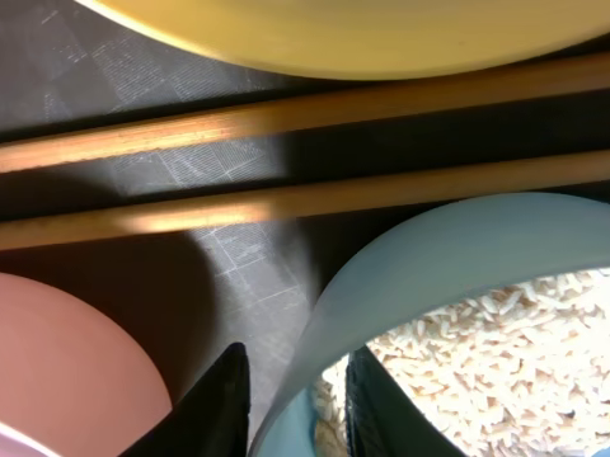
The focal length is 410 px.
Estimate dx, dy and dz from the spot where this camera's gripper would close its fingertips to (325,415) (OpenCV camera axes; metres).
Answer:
(0.009, 0.018, 0.021)

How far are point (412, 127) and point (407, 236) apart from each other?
0.024 meters

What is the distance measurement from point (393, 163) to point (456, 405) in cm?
6.9

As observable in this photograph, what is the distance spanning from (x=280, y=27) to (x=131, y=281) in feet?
0.261

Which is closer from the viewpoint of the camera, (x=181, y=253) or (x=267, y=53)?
(x=267, y=53)

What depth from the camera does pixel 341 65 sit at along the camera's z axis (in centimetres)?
7.4

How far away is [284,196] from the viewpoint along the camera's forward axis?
0.099 meters

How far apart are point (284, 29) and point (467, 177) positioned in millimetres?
52

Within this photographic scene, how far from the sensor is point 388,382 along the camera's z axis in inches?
2.90

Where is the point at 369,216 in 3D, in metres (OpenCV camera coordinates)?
(0.016, -0.003, 0.103)

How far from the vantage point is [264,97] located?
0.296ft

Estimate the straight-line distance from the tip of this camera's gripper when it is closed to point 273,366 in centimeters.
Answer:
3.6

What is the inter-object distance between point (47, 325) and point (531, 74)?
12.5 cm

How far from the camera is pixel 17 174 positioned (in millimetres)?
101

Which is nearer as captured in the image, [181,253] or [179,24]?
[179,24]

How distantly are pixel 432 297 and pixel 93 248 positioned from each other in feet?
0.295

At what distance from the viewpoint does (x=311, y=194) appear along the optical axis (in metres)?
0.098

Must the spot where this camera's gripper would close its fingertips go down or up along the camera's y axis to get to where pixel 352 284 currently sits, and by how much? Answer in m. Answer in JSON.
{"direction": "up", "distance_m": 0.022}

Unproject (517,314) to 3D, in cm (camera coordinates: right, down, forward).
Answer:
(5.3, 2.1, 10.3)

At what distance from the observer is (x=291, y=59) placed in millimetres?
73

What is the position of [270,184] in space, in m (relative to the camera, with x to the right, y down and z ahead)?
(-0.009, -0.011, 0.100)

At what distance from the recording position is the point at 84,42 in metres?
0.086

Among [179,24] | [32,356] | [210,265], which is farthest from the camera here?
[210,265]

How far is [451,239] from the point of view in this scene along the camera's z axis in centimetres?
8.0

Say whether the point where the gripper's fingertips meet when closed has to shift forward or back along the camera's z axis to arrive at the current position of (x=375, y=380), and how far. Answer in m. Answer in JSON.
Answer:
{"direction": "back", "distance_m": 0.020}

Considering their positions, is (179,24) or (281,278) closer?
(179,24)

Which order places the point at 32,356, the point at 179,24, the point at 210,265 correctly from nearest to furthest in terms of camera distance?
1. the point at 179,24
2. the point at 32,356
3. the point at 210,265
